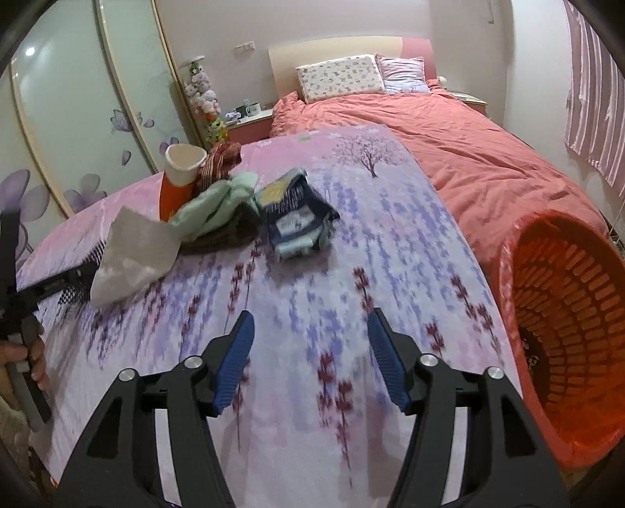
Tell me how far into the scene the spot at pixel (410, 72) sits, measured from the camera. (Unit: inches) 57.3 in
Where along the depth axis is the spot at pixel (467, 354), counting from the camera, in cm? 11.1 cm
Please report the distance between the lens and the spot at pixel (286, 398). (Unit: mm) 117 mm
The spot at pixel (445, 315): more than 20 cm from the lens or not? No
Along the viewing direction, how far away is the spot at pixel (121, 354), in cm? 14.5 cm
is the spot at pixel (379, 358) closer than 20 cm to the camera Yes
